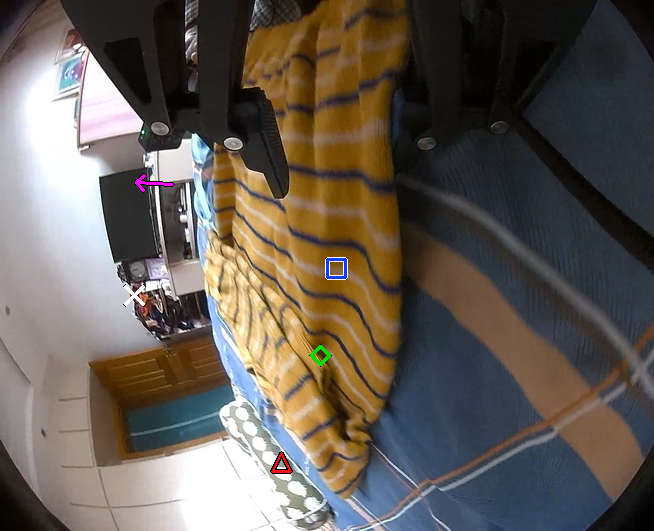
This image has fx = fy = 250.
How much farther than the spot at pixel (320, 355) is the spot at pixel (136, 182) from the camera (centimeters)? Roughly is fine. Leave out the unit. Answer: 119
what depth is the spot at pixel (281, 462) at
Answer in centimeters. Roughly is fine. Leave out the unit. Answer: 42
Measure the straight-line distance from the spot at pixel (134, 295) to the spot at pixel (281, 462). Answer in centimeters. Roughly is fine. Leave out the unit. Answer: 219
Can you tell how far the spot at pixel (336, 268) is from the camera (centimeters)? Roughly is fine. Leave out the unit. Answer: 15
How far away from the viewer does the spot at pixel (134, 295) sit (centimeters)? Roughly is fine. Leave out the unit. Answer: 181
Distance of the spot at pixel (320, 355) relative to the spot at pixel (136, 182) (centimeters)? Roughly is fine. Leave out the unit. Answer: 193
